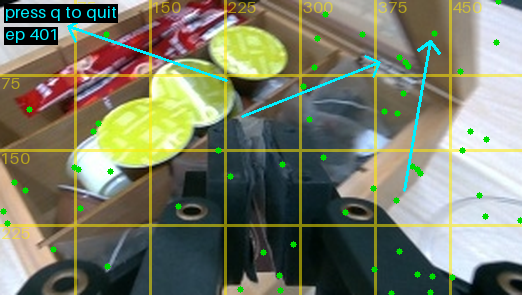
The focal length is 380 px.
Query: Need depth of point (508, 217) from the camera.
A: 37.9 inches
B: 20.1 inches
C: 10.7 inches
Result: C: 10.7 inches
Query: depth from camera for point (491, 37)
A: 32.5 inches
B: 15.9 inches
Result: B: 15.9 inches
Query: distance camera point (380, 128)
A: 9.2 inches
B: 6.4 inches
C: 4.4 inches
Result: A: 9.2 inches
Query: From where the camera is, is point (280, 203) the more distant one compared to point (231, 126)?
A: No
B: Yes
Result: A: No
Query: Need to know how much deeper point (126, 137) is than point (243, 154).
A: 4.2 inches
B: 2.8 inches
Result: A: 4.2 inches
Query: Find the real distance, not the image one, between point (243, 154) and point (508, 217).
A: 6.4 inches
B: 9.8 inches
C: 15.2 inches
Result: B: 9.8 inches
